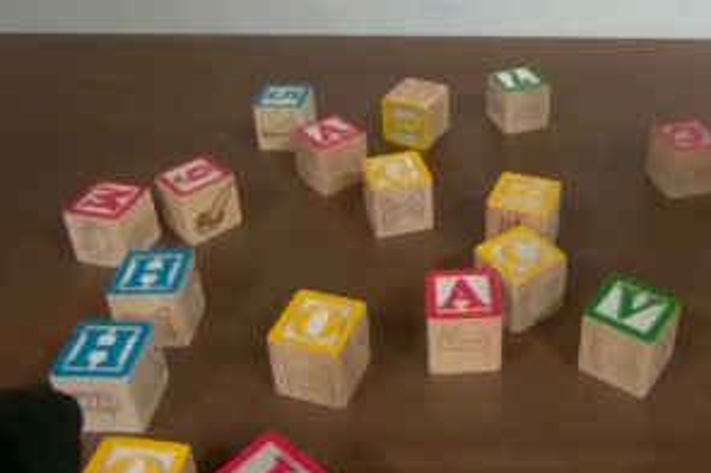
After releasing the cube near (632, 312), which way in the camera image should the wrist move to get to the yellow corner block near (133, 469), left or right?
Answer: Left.
If the cube near (632, 312) were moved to the other side of the yellow corner block near (133, 469), which way would it travel in the picture, right or left?
Answer: Left.
